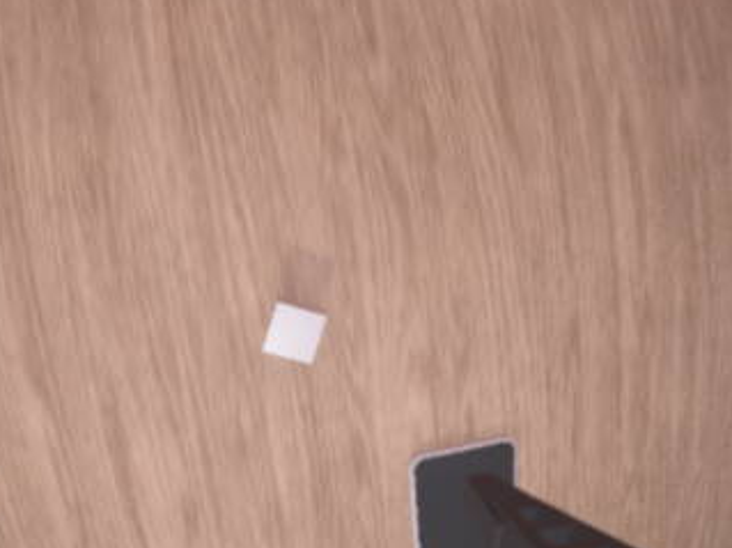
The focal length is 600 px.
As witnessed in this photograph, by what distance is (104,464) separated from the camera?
0.336 meters

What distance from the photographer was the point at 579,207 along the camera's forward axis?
0.366 meters

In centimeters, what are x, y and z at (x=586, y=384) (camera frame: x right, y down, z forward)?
(14.9, 7.2, 38.3)

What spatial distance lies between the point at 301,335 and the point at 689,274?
27.4 centimetres

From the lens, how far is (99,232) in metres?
0.319

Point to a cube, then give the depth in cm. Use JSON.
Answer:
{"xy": [294, 329], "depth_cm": 31.8}

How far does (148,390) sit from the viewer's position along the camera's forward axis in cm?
33.5

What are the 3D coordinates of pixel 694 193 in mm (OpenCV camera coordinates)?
(231, -55, 381)

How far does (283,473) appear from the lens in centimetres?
35.6

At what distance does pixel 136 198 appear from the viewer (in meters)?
0.321

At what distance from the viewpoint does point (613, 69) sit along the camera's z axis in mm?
360

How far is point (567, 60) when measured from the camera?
35.3 cm

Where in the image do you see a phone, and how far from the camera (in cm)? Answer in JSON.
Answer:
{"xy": [448, 539], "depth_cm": 37.2}
